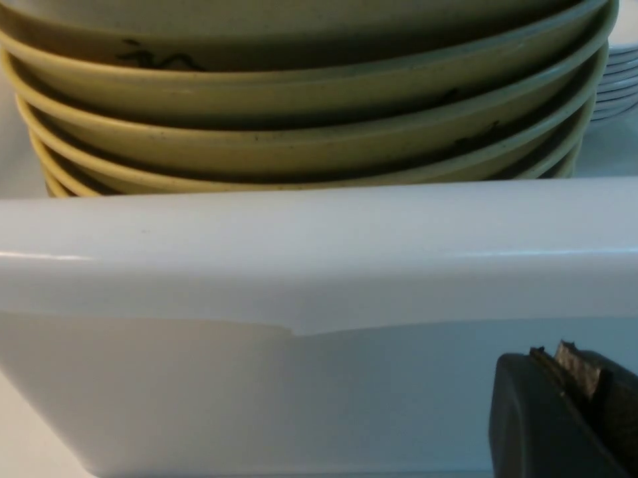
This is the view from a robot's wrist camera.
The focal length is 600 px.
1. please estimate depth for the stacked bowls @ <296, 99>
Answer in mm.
Depth: 144 mm.
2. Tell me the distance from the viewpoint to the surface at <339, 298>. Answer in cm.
It's about 12.6 cm away.
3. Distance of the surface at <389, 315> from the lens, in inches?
I'd say 5.0 in.
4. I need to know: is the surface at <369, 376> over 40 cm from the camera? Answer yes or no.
No.
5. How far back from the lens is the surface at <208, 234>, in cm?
Close to 12.9 cm.
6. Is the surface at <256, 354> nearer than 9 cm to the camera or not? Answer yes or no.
No.
